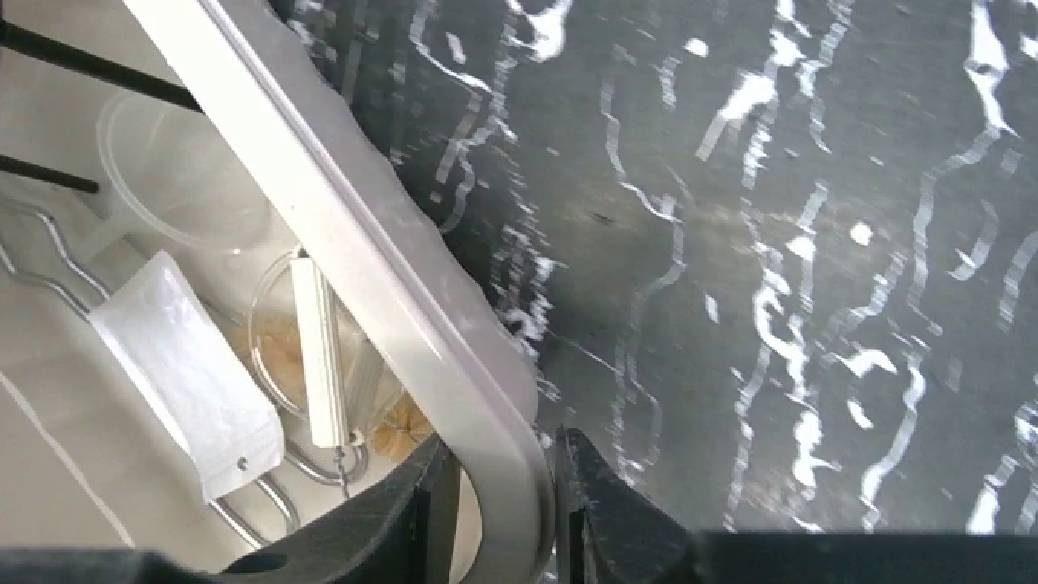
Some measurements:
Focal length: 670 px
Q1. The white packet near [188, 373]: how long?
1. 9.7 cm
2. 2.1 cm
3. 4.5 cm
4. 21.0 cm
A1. 1

